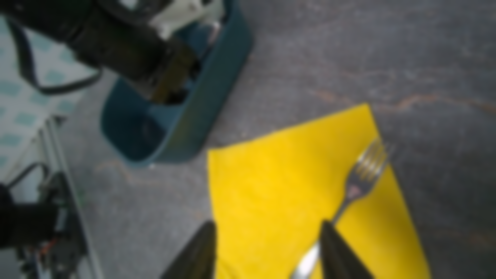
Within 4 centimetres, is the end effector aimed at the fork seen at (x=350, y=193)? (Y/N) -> N
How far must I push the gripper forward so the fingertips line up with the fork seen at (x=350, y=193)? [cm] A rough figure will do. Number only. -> 7
